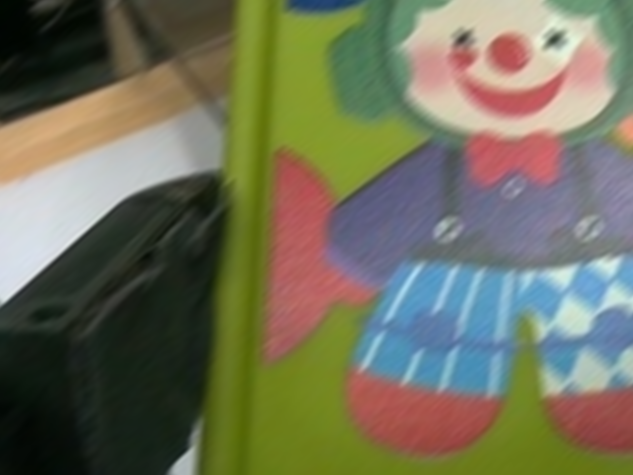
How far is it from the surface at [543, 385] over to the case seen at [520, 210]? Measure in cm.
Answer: 2.1cm.
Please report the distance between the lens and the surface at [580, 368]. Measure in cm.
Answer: 8.1cm.
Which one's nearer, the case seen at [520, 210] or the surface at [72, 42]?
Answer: The case seen at [520, 210].
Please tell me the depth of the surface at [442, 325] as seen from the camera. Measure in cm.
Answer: 8.5cm.
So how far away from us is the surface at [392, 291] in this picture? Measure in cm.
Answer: 8.7cm.
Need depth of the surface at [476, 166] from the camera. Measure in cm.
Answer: 8.8cm.
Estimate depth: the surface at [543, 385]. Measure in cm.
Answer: 8.1cm.
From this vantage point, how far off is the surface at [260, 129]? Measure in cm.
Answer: 9.4cm.
